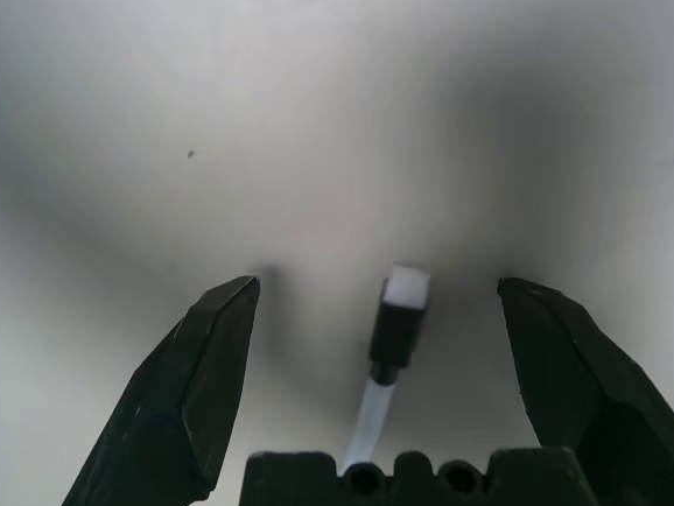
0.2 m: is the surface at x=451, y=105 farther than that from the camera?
No.
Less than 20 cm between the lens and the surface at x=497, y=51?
Yes.
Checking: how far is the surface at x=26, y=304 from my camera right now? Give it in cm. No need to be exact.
17 cm.
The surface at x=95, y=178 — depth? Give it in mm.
130 mm.
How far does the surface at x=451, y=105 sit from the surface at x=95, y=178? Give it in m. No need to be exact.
0.10 m.
